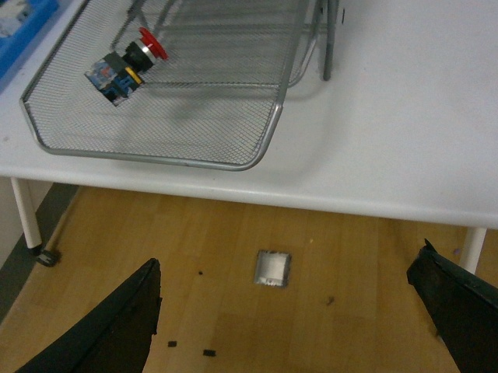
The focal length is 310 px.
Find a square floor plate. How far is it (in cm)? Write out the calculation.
Location: (273, 268)
Endpoints: (270, 285), (274, 252)
Size in pixels = √((274 − 270)² + (285 − 252)²) = 33 px
Actual size ≈ 11.6 cm
Depth = focal length × actual size ÷ size in pixels = 310 × 11.6 ÷ 33 = 109.0 cm
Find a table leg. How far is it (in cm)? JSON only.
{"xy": [26, 214], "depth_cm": 117.0}
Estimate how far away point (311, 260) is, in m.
1.066
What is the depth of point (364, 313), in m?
0.953
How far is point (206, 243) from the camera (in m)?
1.169
